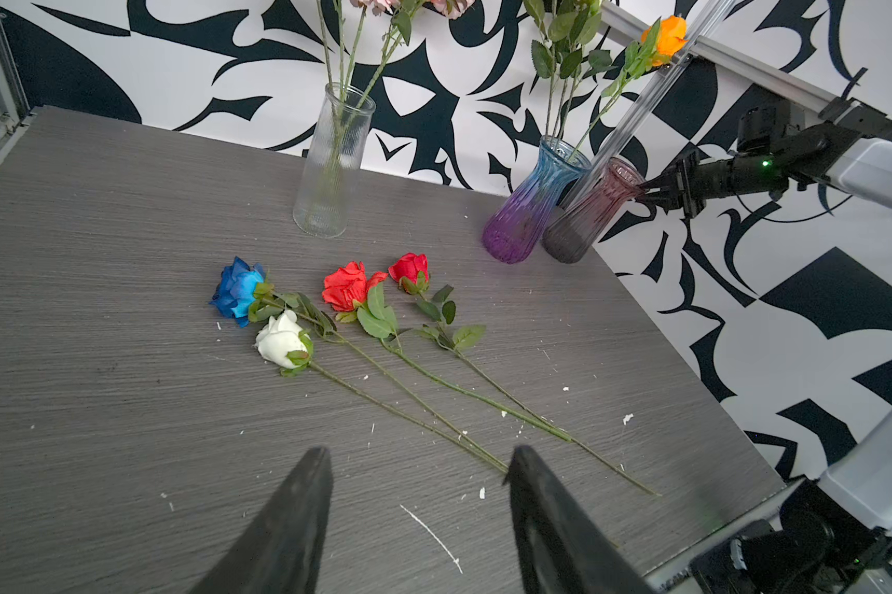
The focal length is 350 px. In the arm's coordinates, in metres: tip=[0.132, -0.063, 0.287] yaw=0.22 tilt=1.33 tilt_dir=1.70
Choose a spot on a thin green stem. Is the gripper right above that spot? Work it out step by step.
Thin green stem: pixel (312, 364)
Going straight down, the gripper lands: below the picture
Offset right in the picture ≈ -0.023 m
Offset up in the picture ≈ 0.203 m
Picture right, in the arm's axes = (cos(yaw), sin(yaw)) = (cos(0.22), sin(0.22)) = (0.976, 0.218)
Picture up, in the arm's axes = (-sin(yaw), cos(yaw)) = (-0.218, 0.976)
Move = offset right * picture right + offset up * picture up = -0.023 * (0.976, 0.218) + 0.203 * (-0.218, 0.976) = (-0.067, 0.193) m
Target = tip + move = (0.132, -0.063) + (-0.067, 0.193) = (0.065, 0.130) m
Length of the move = sqrt((-0.067)^2 + 0.193^2) = 0.204 m
Lined up (within 0.02 m)? 0.204 >= 0.02, so no
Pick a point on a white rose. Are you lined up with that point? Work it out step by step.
White rose: pixel (277, 340)
Going straight down, the gripper lands: below the picture
Offset right in the picture ≈ -0.066 m
Offset up in the picture ≈ 0.197 m
Picture right, in the arm's axes = (cos(yaw), sin(yaw)) = (cos(0.22), sin(0.22)) = (0.976, 0.218)
Picture up, in the arm's axes = (-sin(yaw), cos(yaw)) = (-0.218, 0.976)
Move = offset right * picture right + offset up * picture up = -0.066 * (0.976, 0.218) + 0.197 * (-0.218, 0.976) = (-0.107, 0.178) m
Target = tip + move = (0.132, -0.063) + (-0.107, 0.178) = (0.025, 0.115) m
Length of the move = sqrt((-0.107)^2 + 0.178^2) = 0.208 m
Lined up (within 0.02 m)? 0.208 >= 0.02, so no
